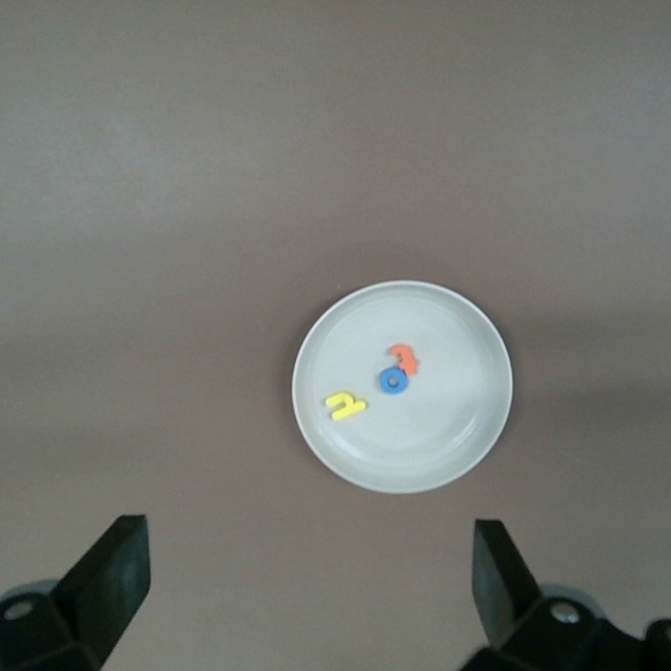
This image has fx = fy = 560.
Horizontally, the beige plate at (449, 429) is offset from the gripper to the right.
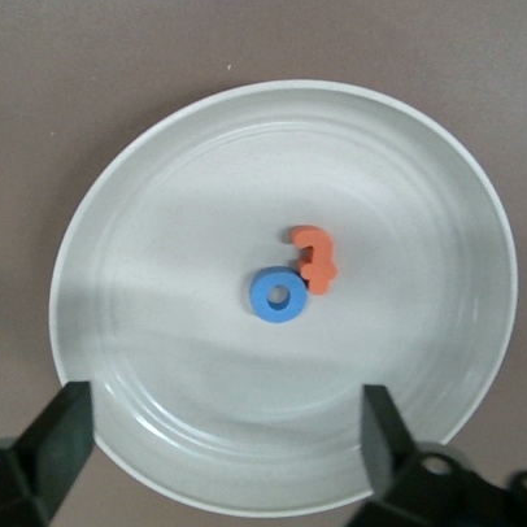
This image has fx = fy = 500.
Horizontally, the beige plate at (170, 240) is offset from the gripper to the left.
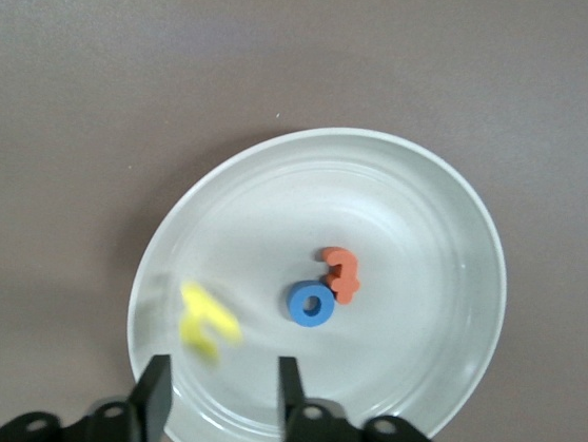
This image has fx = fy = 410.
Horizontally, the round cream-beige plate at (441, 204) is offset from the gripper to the right.
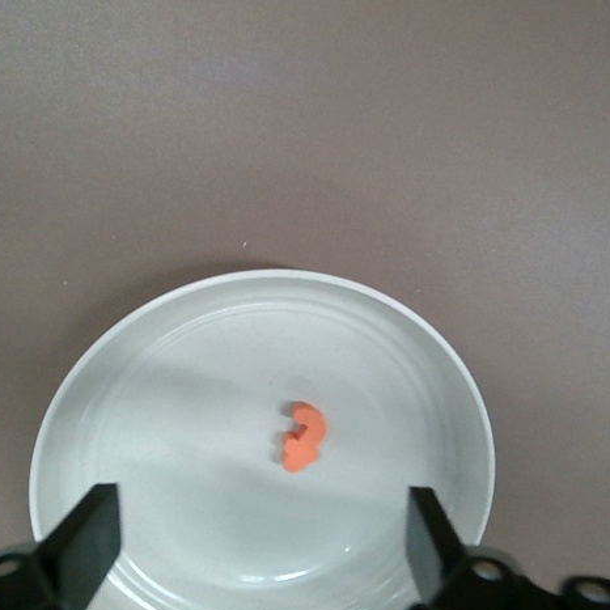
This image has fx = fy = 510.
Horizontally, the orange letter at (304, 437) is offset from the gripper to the right.
